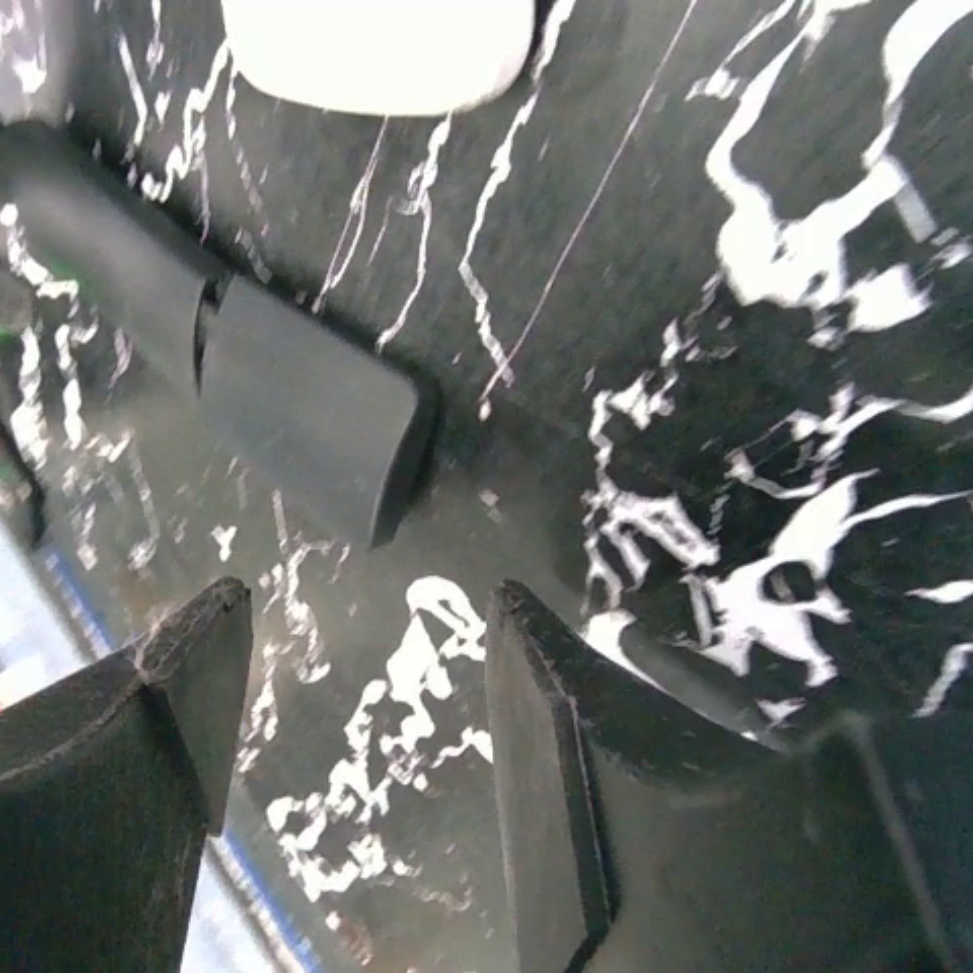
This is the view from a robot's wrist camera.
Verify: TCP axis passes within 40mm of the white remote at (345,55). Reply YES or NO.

NO

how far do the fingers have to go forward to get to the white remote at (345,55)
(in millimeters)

40mm

